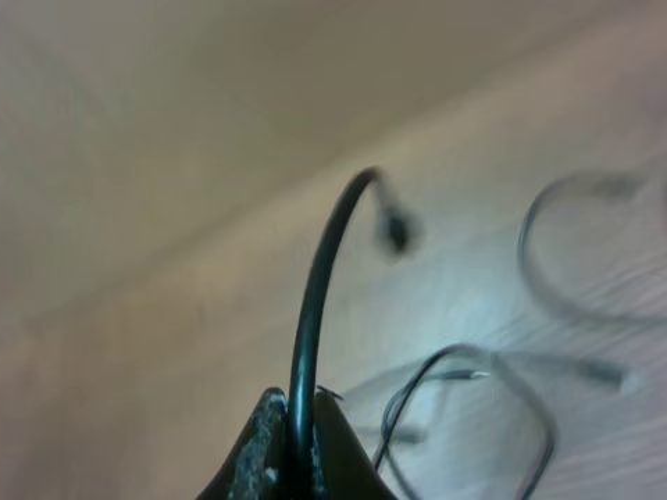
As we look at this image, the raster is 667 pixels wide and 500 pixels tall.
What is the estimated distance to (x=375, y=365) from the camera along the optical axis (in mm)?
472

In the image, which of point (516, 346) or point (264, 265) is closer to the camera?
point (516, 346)

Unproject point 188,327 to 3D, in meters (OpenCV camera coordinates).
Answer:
(-0.181, 0.096, 0.553)

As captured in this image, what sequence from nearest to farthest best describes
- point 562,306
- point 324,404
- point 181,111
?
point 324,404 → point 181,111 → point 562,306

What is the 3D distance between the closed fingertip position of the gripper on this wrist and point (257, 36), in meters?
0.35

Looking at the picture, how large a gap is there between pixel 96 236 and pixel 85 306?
0.16 m

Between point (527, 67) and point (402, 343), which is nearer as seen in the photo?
point (402, 343)

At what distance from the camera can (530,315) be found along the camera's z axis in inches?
17.39

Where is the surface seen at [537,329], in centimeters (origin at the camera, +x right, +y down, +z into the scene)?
(19.2, 7.6, 43.6)

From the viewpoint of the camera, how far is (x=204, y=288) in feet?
1.84

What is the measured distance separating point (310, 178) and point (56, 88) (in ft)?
0.96

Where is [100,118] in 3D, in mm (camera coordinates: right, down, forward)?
(-200, -113, 375)

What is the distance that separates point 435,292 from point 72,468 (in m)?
0.50

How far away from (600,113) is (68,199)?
55.1 centimetres

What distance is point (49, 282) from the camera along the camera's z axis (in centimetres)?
55.3

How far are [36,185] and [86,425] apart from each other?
0.33 metres

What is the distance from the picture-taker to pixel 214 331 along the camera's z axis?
541 mm

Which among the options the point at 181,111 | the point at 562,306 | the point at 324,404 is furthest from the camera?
the point at 562,306

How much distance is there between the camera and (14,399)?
0.61 meters

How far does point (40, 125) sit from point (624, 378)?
1.781 feet

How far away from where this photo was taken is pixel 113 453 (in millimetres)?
537

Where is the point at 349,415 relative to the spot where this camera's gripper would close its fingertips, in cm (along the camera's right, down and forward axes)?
(2.1, 13.7, 37.1)

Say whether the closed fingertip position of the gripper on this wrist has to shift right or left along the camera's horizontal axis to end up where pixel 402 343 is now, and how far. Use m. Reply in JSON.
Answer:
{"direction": "right", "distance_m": 0.076}

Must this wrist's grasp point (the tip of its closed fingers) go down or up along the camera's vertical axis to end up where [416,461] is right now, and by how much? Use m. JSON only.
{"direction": "down", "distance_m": 0.169}

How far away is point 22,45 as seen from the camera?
297mm

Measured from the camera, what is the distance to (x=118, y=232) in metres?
0.52

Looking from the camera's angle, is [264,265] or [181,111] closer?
[181,111]
